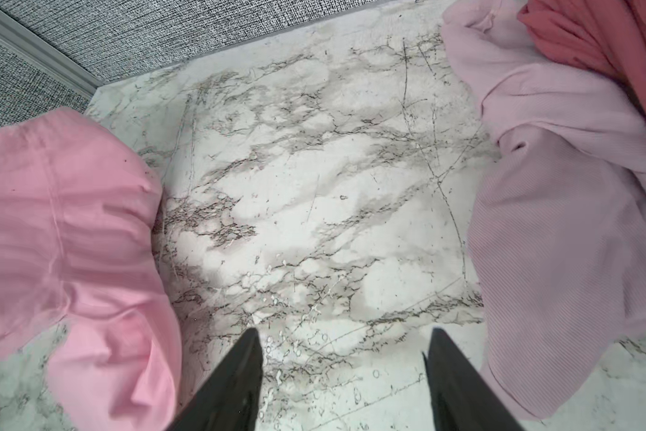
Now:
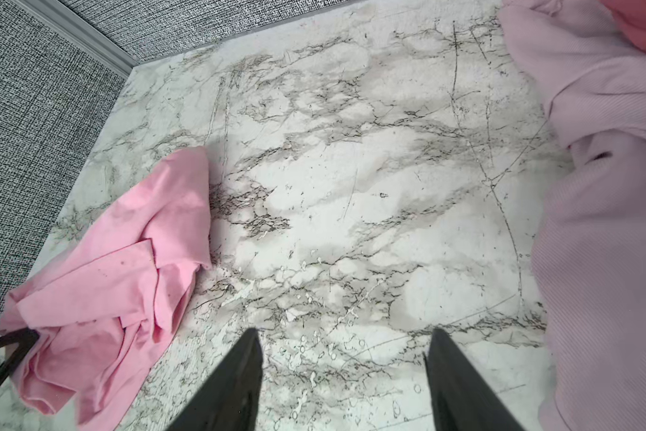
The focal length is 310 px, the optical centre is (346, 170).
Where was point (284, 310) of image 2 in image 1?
[250, 314]
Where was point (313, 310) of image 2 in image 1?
[278, 311]
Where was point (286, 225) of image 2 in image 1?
[252, 232]
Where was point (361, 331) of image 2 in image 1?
[324, 326]
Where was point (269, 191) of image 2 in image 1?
[235, 201]
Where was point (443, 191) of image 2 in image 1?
[396, 190]
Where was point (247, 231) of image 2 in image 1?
[214, 241]
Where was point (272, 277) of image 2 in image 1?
[238, 283]
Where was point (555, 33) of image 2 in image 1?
[485, 46]
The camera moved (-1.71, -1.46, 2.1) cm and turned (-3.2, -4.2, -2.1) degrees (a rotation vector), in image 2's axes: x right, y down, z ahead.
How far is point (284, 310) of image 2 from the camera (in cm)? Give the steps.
Match in image 1: (250, 314)
Lens distortion: small, but non-square pixels can throw off triangulation
Depth by eye ≈ 31.1 cm
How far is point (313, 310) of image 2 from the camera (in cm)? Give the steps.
Match in image 1: (278, 311)
Lens distortion: small, but non-square pixels can throw off triangulation
Depth by eye ≈ 29.8 cm
